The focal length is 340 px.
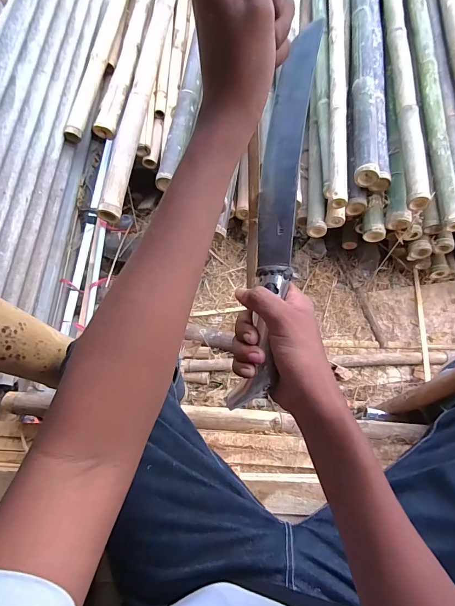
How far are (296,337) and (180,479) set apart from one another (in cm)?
28.1

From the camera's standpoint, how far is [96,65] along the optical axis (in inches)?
67.85

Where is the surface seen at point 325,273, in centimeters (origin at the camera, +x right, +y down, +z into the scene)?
(45.5, -13.2, 158.1)

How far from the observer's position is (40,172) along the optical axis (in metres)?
1.474

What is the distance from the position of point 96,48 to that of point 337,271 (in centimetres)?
159.2

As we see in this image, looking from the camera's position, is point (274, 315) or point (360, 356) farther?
point (360, 356)

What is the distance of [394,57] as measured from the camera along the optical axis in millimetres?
1429

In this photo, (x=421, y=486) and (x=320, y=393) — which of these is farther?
(x=421, y=486)

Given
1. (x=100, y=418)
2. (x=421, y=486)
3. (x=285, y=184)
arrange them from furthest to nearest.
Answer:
(x=421, y=486), (x=285, y=184), (x=100, y=418)

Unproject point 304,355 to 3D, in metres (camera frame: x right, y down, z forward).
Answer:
(0.060, 0.041, 0.263)

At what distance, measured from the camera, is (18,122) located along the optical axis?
137.0 centimetres

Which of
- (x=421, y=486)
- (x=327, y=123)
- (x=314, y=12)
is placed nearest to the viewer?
(x=421, y=486)

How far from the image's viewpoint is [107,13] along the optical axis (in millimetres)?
1852

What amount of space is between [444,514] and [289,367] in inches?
12.78

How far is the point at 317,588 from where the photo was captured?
0.404 metres

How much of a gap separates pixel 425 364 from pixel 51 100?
193.6 cm

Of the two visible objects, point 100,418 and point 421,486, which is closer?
point 100,418

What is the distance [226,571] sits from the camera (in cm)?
40.4

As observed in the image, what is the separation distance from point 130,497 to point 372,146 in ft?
4.157

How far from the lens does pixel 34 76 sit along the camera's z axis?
1450 millimetres

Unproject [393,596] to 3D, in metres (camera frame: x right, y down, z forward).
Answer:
(0.127, 0.225, 0.253)

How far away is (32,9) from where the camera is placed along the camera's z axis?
141.6 cm

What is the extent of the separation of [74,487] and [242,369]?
143mm
